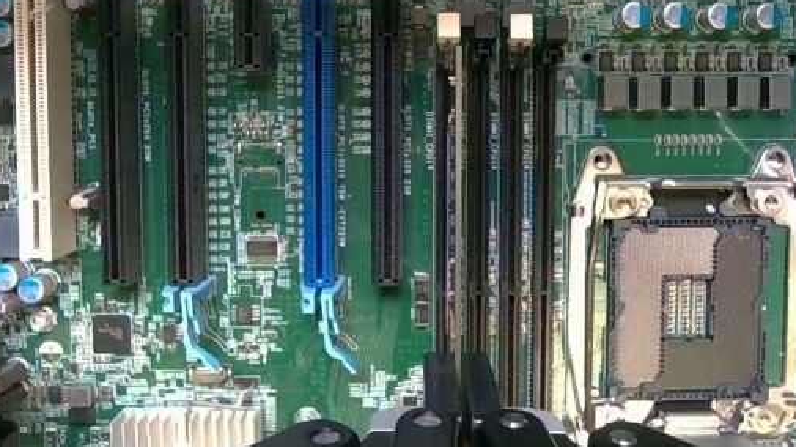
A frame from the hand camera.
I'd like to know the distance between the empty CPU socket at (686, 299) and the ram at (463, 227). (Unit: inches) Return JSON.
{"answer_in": 3.0}
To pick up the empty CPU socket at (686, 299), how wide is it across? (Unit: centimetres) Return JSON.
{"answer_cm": 4.9}
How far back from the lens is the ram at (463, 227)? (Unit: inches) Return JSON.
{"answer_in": 7.6}
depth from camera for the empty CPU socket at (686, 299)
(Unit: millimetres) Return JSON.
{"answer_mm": 197}
